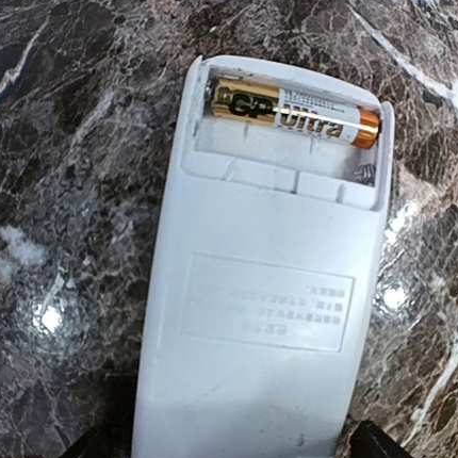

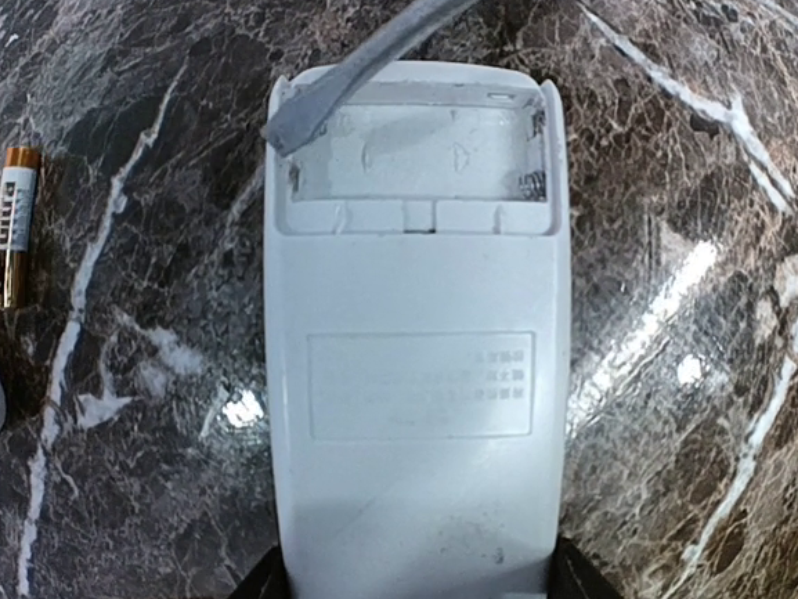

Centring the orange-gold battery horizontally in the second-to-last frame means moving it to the left.
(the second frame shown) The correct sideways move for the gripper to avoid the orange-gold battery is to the right.
